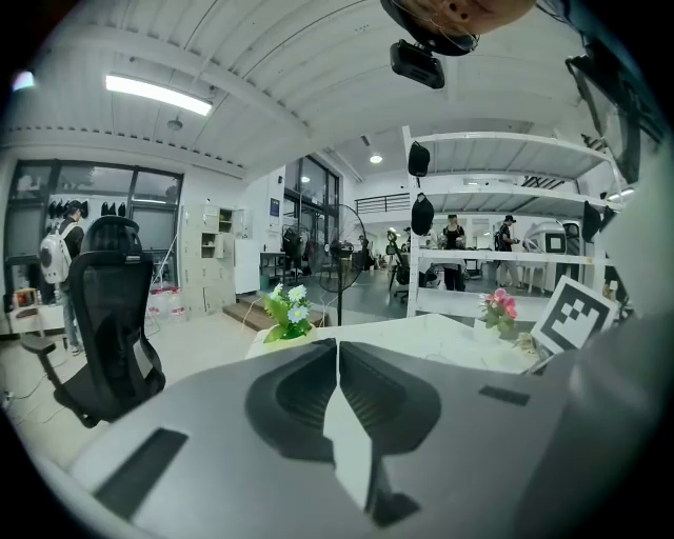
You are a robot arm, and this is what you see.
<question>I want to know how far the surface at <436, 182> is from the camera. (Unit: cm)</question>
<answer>Around 443.7 centimeters.</answer>
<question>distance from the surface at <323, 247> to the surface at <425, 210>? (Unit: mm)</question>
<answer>About 867 millimeters apart.</answer>
